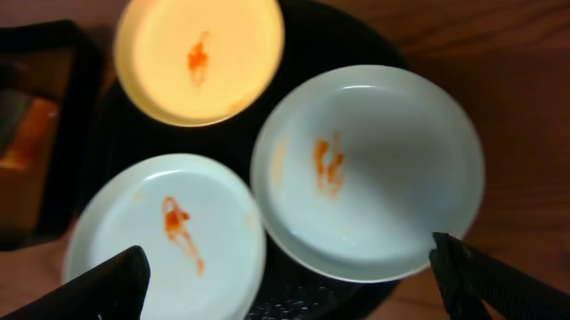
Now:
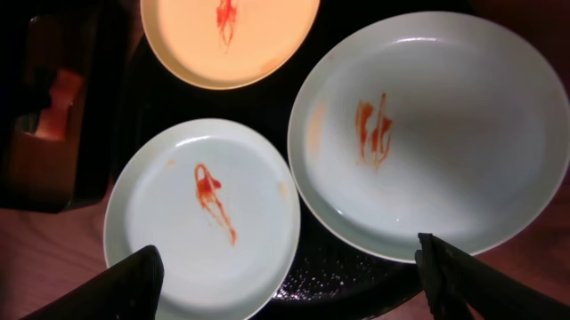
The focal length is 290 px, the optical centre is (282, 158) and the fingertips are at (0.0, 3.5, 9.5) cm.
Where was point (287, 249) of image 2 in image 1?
[253, 277]
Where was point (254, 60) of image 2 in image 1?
[223, 100]
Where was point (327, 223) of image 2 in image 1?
[290, 250]
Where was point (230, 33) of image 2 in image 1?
[201, 76]
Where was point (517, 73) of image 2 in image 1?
[438, 115]
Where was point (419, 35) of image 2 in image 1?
[362, 83]
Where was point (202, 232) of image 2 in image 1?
[169, 264]
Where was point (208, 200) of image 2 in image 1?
[176, 232]
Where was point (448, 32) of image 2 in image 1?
[385, 82]
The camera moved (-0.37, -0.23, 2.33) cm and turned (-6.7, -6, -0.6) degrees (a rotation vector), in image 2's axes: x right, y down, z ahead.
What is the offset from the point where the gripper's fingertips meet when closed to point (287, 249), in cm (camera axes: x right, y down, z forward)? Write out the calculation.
In image 1: (253, 277)
Lens distortion: small, but the shift is too small to rely on once the turn is undone
Depth by eye ≈ 23.3 cm
Right of the camera = (x - centre x) * depth / focal length = (287 - 282) * 23.3 / 290 = 0.4 cm
Down from the camera = (y - centre y) * depth / focal length = (249 - 158) * 23.3 / 290 = 7.3 cm
Offset = (right, down, depth) - fingertips = (0.4, 7.3, 23.3) - (0.0, 3.5, 9.5) = (0.4, 3.8, 13.8) cm
Between the fingers? no
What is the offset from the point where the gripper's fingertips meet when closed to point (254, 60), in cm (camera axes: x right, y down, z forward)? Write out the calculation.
In image 1: (223, 100)
Lens distortion: small
With the camera's turn undone = (223, 100) rotated by (6.7, 6, 0.6) degrees = (254, 64)
Shift in y = 64 - 60 = 4 px, too small to triangulate
Depth by eye ≈ 27.7 cm
Right of the camera = (x - centre x) * depth / focal length = (254 - 282) * 27.7 / 290 = -2.7 cm
Down from the camera = (y - centre y) * depth / focal length = (60 - 158) * 27.7 / 290 = -9.4 cm
Offset = (right, down, depth) - fingertips = (-2.7, -9.4, 27.7) - (0.0, 3.5, 9.5) = (-2.7, -12.9, 18.2) cm
Between the fingers? no
